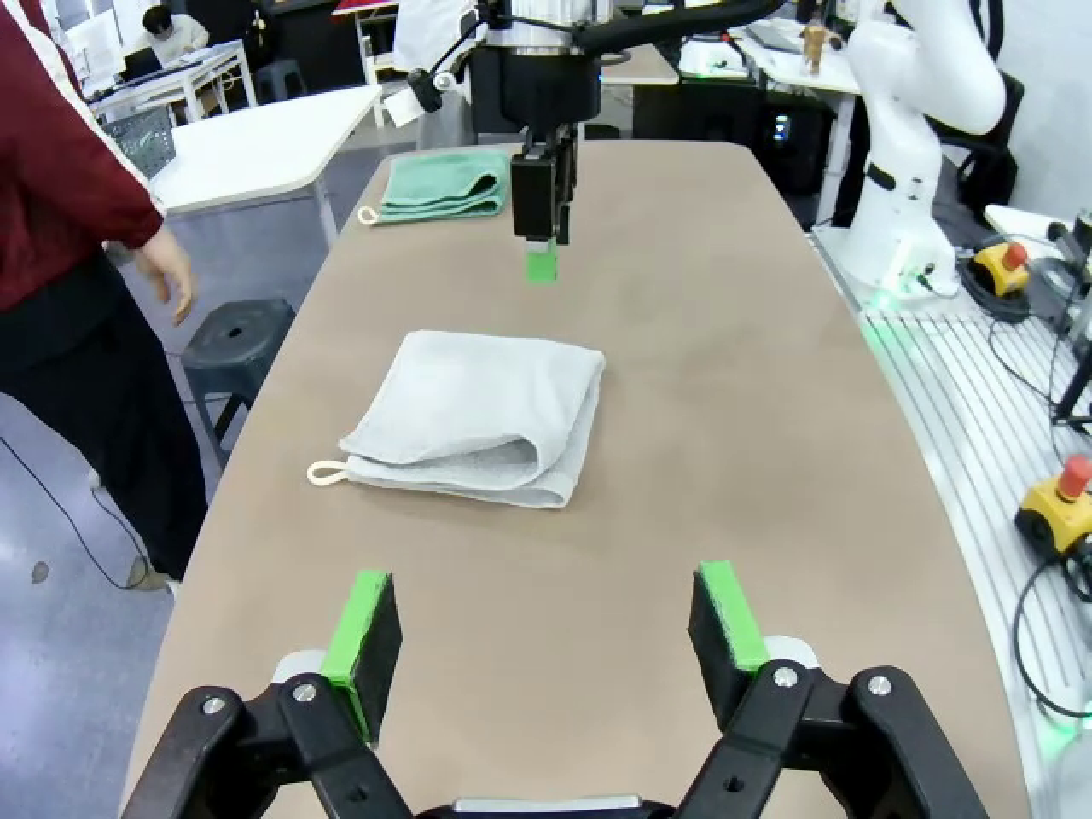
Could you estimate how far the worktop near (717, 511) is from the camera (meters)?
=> 0.439 meters
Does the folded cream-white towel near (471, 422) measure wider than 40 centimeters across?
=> Nope
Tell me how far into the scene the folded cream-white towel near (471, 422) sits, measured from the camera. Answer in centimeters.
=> 51.1 centimeters
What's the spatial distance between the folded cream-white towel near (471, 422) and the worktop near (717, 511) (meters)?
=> 0.211 meters
